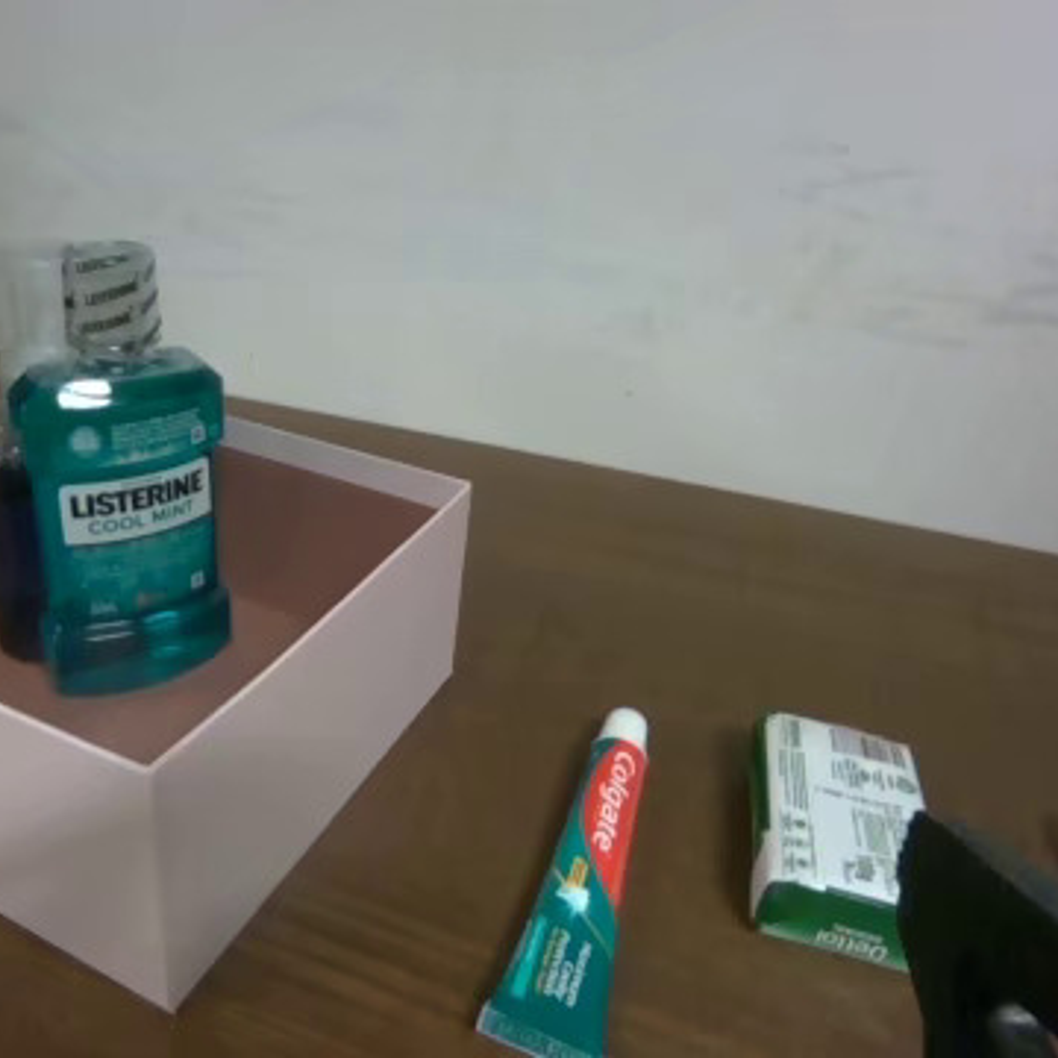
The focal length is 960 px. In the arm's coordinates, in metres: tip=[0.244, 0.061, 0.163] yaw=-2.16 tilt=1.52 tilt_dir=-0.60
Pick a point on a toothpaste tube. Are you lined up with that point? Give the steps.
Toothpaste tube: pixel (542, 1015)
Where the gripper would land if it went straight down: below the picture
Offset right in the picture ≈ 0.051 m
Offset up in the picture ≈ 0.102 m
Picture right, in the arm's axes = (cos(yaw), sin(yaw)) = (cos(-2.16), sin(-2.16)) = (-0.556, -0.831)
Picture up, in the arm's axes = (-sin(yaw), cos(yaw)) = (0.831, -0.556)
Move = offset right · picture right + offset up · picture up = 0.051 · (-0.556, -0.831) + 0.102 · (0.831, -0.556) = (0.056, -0.099) m
New position = tip + move = (0.244, 0.061) + (0.056, -0.099) = (0.300, -0.038) m
Distance to move = √(0.056² + (-0.099)²) = 0.114 m
Lined up (within 0.02 m)? 0.114 ≥ 0.02, so no
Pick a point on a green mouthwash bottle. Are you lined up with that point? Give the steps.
Green mouthwash bottle: pixel (119, 415)
Where the gripper would land if it went straight down: below the picture
Offset right in the picture ≈ -0.094 m
Offset up in the picture ≈ 0.245 m
Picture right, in the arm's axes = (cos(yaw), sin(yaw)) = (cos(-2.16), sin(-2.16)) = (-0.556, -0.831)
Picture up, in the arm's axes = (-sin(yaw), cos(yaw)) = (0.831, -0.556)
Move = offset right · picture right + offset up · picture up = -0.094 · (-0.556, -0.831) + 0.245 · (0.831, -0.556) = (0.256, -0.058) m
New position = tip + move = (0.244, 0.061) + (0.256, -0.058) = (0.500, 0.003) m
Distance to move = √(0.256² + (-0.058)²) = 0.262 m
Lined up (within 0.02 m)? 0.262 ≥ 0.02, so no
